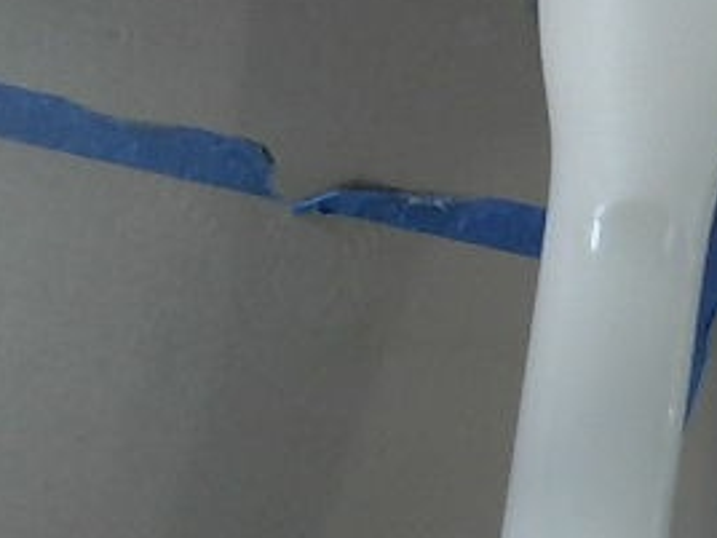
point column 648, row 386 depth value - 17.4 centimetres
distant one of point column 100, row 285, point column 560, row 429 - point column 100, row 285
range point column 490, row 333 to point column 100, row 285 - 7.4 centimetres
